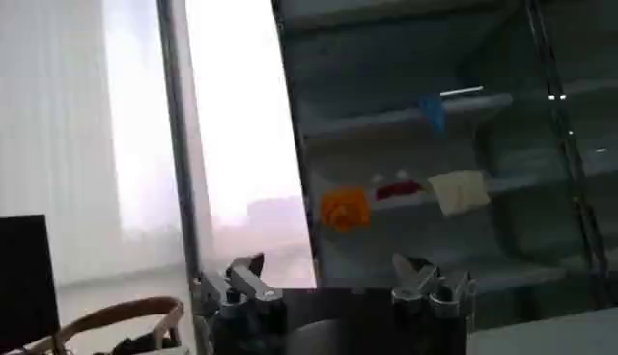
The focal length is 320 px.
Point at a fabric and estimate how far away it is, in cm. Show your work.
Location: (460, 190)
Edges: (438, 197), (484, 184)
Size in pixels = √((484 − 438)² + (197 − 184)²) = 48 px
Actual size ≈ 19.0 cm
Distance from the camera = focal length × actual size / size in pixels = 320 × 19.0 / 48 = 126.7 cm
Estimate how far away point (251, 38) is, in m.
1.855
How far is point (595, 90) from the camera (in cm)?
115.6
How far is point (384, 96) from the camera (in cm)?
167.1
